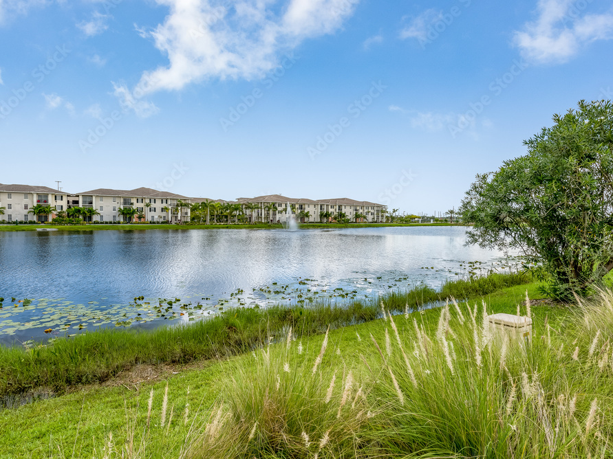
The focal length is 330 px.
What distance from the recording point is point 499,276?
13616 millimetres

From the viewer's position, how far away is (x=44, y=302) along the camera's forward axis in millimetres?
10612

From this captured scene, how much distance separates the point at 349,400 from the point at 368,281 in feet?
39.5

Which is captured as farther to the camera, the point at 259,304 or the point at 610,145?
the point at 259,304

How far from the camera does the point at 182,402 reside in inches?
164

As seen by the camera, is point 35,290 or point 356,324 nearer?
point 356,324

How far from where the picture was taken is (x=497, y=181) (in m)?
7.98

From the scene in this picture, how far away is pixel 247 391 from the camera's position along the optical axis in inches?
109

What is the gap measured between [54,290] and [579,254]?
54.0 feet

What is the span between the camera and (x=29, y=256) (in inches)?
814

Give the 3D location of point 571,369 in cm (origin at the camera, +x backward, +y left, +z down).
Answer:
(-306, -242, 129)

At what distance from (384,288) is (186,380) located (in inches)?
371

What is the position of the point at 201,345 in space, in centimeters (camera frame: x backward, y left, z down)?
(-646, 209, 231)

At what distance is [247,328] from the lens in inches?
288

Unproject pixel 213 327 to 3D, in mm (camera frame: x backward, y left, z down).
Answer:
(-7148, 2049, 2160)

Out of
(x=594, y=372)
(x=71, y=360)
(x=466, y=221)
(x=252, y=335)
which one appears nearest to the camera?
(x=594, y=372)

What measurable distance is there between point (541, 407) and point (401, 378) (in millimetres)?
991

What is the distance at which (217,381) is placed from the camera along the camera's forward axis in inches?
165

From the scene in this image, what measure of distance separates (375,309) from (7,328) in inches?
379

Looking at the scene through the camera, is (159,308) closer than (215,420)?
No

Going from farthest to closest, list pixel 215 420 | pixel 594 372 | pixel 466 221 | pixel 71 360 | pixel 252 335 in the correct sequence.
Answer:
pixel 466 221
pixel 252 335
pixel 71 360
pixel 594 372
pixel 215 420

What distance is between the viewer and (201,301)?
438 inches

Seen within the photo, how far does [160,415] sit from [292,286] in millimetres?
9506
